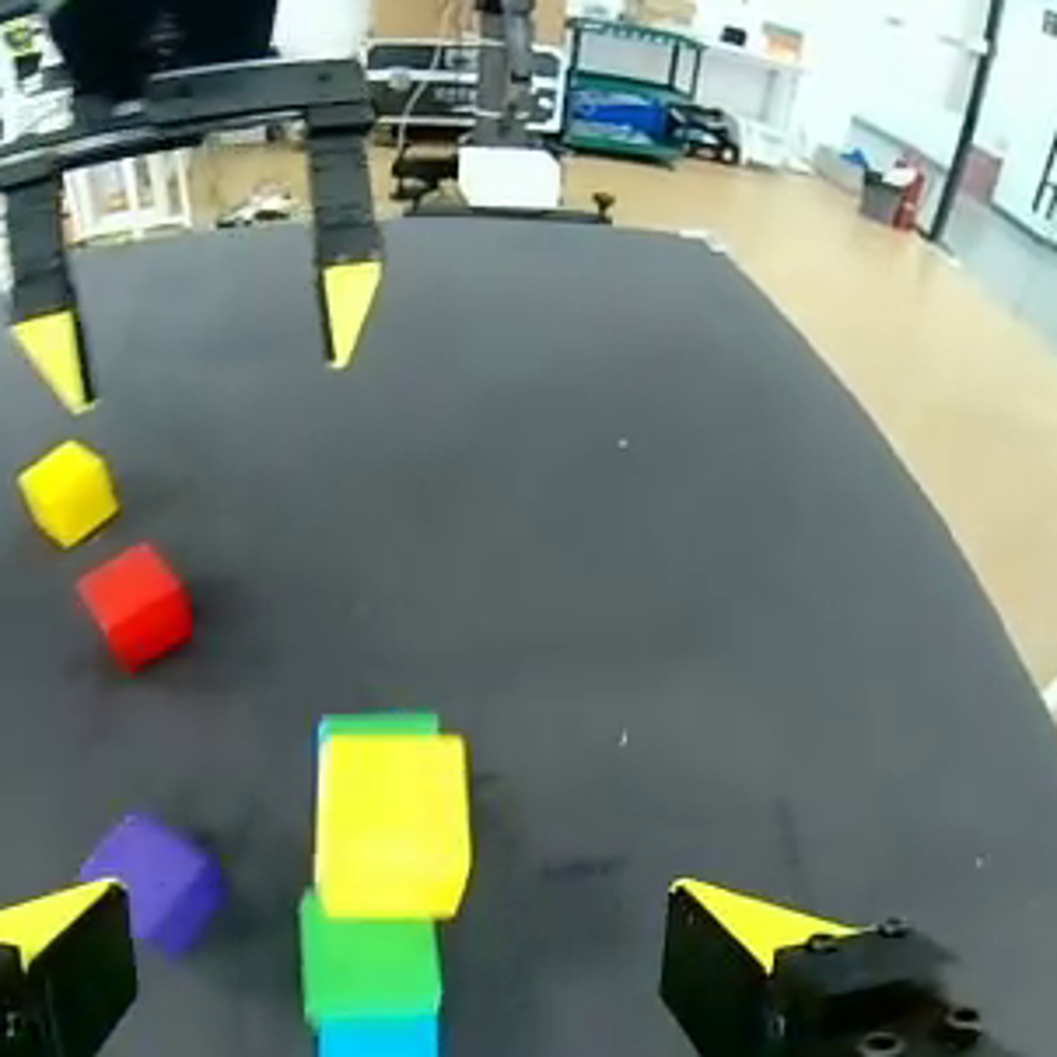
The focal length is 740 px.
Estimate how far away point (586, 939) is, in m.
0.216
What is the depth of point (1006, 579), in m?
1.428
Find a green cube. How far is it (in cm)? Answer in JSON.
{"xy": [369, 971], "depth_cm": 15.4}
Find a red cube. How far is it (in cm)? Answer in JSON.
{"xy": [134, 596], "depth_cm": 25.7}
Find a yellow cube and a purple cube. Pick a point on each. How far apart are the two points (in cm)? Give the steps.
Yellow cube: at (390, 796), depth: about 14.9 cm
Purple cube: at (173, 883), depth: about 19.3 cm
Offset in the image plane: about 7.4 cm
Depth offset = 19.3 - 14.9 = 4.4 cm
Total distance = sqrt(offset in the image plane^2 + depth offset^2) = sqrt(7.4^2 + 4.4^2) = 8.6 cm
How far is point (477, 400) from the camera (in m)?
0.384
